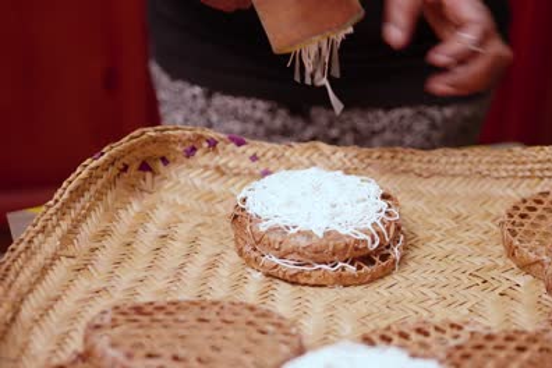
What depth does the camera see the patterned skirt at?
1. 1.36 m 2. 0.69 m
1
